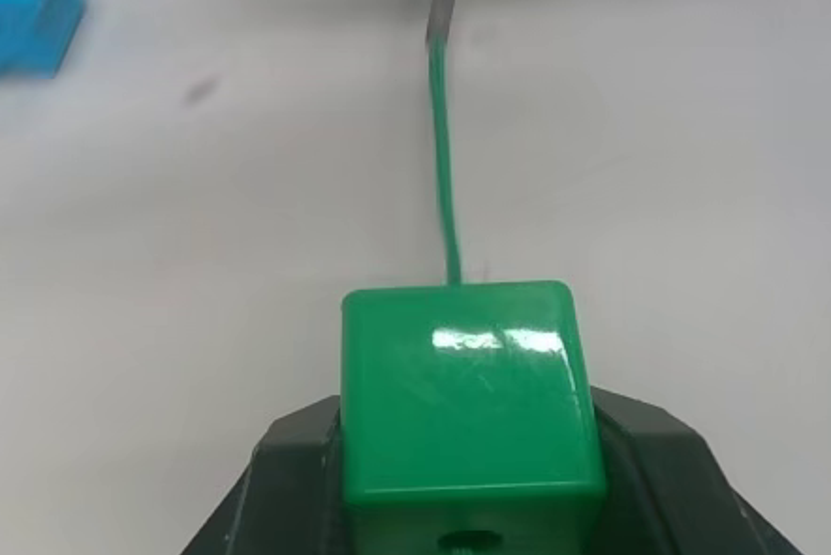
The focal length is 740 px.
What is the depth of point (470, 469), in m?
0.08
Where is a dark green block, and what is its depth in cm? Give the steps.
Pixel: (467, 420)
Edges: (344, 442), (594, 432)
Size in the image = sqrt((594 - 344)^2 + (442 - 432)^2) = 250 px
Real size: about 2.7 cm
Distance from the camera = focal length * real size / size in the image = 740 * 2.7 / 250 = 8.0 cm
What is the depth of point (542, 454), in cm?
7.8
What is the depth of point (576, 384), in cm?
8.3
